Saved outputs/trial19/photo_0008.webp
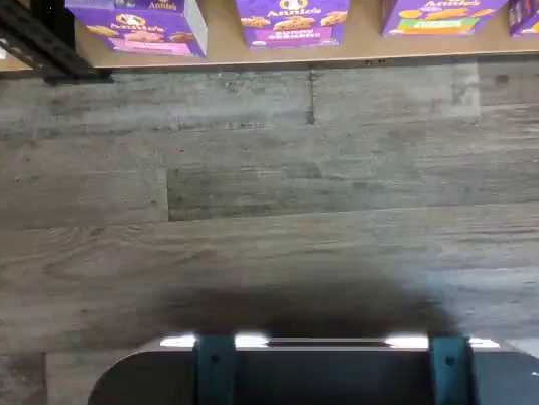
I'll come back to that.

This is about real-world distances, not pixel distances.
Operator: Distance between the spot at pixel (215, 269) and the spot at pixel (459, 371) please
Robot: Straight line: 470 mm.
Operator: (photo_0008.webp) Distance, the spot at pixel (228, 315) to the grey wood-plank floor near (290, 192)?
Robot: It's about 218 mm.
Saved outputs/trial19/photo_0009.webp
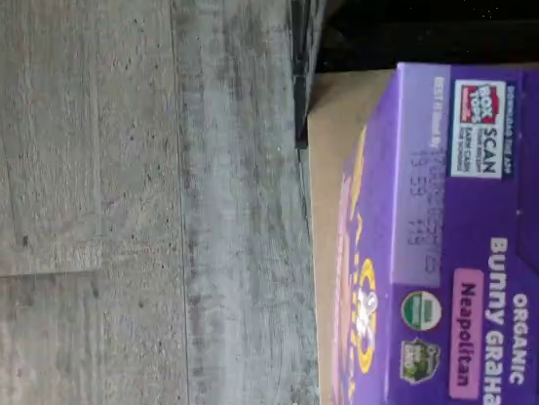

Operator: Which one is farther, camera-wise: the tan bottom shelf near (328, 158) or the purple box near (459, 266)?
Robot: My answer is the tan bottom shelf.
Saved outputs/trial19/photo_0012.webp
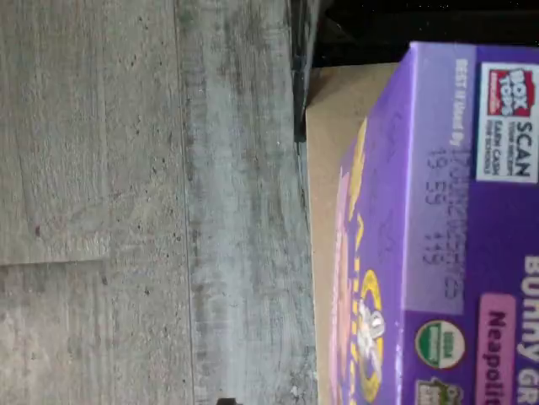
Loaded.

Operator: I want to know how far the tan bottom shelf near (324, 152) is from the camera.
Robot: Depth: 309 mm.
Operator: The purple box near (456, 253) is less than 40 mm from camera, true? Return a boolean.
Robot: False
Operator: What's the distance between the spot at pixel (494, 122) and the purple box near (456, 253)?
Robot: Approximately 28 mm.
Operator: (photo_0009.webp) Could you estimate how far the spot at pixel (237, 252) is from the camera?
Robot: Maybe 420 mm.
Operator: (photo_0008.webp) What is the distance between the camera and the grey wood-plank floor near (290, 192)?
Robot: It's about 964 mm away.
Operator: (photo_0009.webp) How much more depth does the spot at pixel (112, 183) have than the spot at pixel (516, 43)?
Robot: 106 mm, approximately.
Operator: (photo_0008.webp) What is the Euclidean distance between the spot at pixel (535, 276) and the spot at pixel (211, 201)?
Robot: Somewhere around 522 mm.
